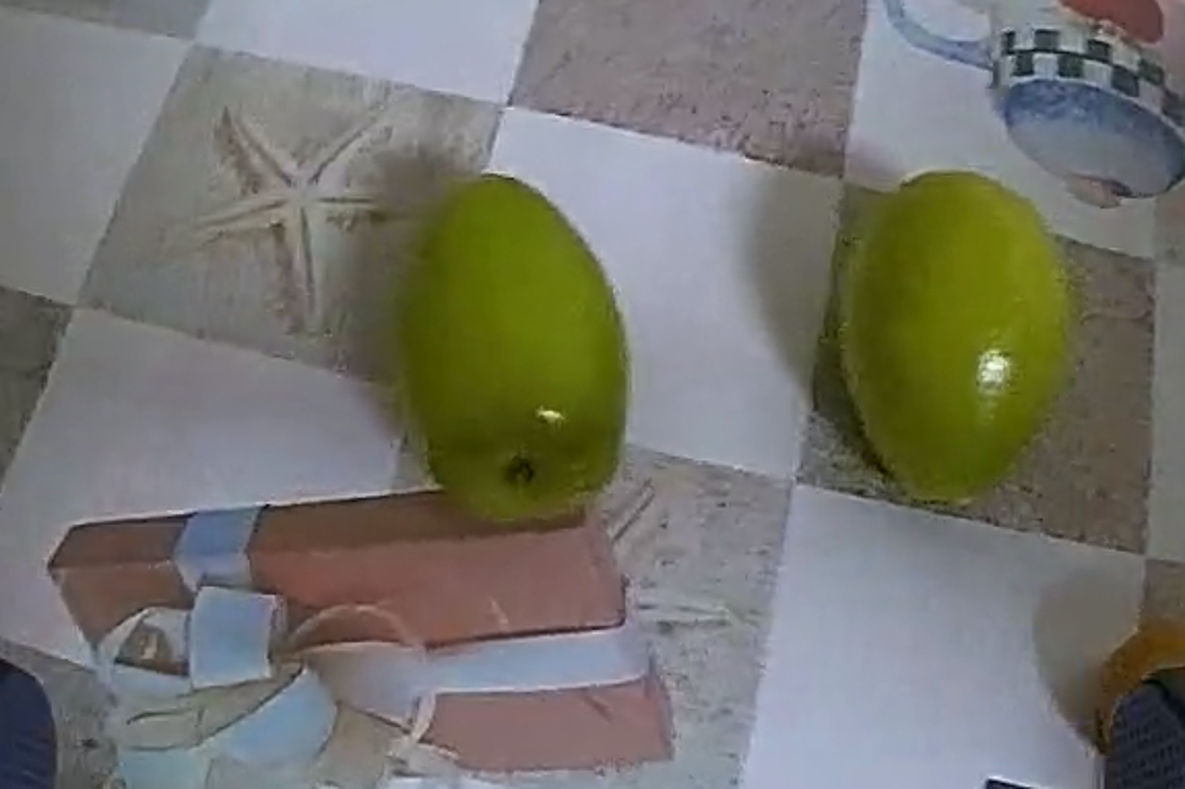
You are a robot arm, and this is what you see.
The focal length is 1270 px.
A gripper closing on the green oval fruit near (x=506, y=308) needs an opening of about 0.03 meters.
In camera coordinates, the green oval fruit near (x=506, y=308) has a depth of 0.19 meters.
